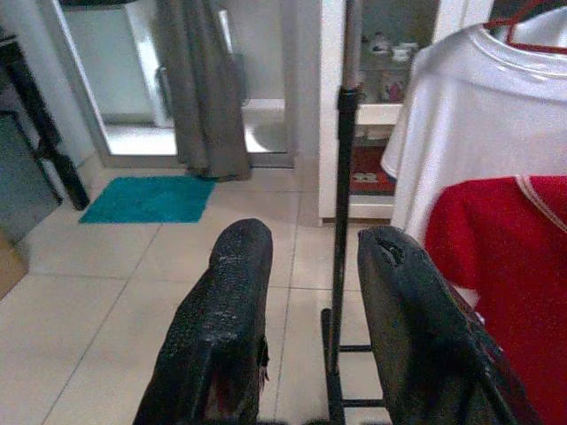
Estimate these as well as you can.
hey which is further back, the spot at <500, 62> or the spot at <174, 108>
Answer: spot at <174, 108>
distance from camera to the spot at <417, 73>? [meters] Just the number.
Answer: 0.560
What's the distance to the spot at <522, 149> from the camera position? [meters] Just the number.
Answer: 0.489
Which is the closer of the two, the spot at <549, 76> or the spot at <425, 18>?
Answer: spot at <549, 76>
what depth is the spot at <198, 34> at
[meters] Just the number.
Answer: 1.158
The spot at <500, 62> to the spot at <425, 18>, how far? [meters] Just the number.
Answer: 0.557
